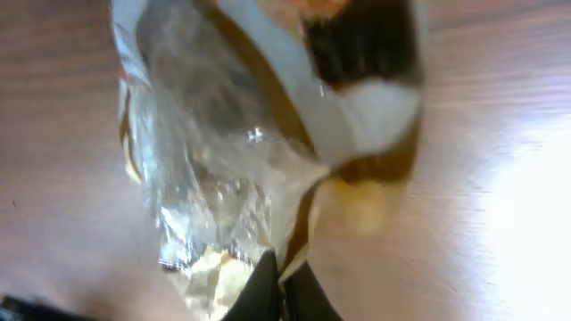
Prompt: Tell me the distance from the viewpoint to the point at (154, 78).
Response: 141 millimetres

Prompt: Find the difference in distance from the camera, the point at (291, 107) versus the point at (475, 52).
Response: 31 millimetres

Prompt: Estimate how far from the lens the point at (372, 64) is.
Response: 103 millimetres

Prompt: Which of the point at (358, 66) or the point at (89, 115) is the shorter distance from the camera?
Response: the point at (358, 66)

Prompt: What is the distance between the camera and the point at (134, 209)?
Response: 215 millimetres

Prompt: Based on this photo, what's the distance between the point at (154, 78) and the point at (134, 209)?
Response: 118 millimetres

